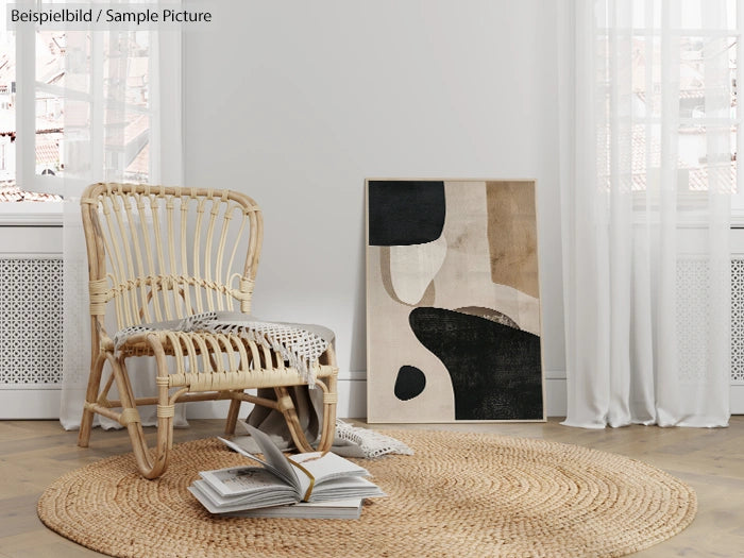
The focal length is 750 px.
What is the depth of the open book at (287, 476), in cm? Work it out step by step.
Edges: (188, 486), (385, 493)
Actual size: about 40.2 cm
Size in the image = sqrt((385 - 188)^2 + (493 - 486)^2) = 197 px
Distance = focal length * actual size / size in the image = 750 * 40.2 / 197 = 153.0 cm
